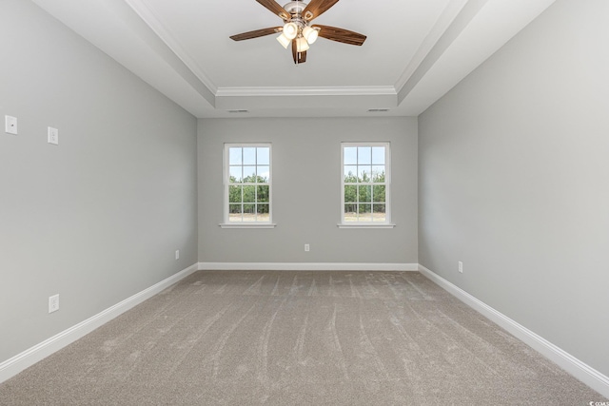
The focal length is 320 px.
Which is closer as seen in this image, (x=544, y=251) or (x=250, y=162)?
(x=544, y=251)

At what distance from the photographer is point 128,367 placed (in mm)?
2209

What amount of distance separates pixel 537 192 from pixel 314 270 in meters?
3.48

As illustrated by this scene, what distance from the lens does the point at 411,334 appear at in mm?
2760

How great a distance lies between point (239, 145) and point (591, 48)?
452cm

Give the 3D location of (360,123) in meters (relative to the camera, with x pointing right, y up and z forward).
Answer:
(0.93, 1.34, 5.31)

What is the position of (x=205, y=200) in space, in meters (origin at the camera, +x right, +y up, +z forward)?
(-1.69, 0.05, 5.41)

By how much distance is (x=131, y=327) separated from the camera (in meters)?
2.92

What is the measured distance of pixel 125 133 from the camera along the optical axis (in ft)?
11.1

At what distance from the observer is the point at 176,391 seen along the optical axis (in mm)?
1942

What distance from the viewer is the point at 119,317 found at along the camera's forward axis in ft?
10.5

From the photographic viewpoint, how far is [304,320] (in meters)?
3.08

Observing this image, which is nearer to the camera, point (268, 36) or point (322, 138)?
point (268, 36)

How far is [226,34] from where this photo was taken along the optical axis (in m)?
3.21

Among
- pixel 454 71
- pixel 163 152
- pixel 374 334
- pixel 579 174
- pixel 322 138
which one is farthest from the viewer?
pixel 322 138

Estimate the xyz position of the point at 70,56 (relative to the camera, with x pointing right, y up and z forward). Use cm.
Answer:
(-193, 121, 262)

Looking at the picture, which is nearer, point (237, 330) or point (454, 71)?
point (237, 330)

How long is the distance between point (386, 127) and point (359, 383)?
4195 millimetres

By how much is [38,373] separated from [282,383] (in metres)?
1.66

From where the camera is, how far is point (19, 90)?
218 centimetres

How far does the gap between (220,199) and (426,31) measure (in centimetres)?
384

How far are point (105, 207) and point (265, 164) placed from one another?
2.78 meters

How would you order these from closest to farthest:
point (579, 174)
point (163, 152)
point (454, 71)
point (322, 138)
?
point (579, 174) < point (454, 71) < point (163, 152) < point (322, 138)
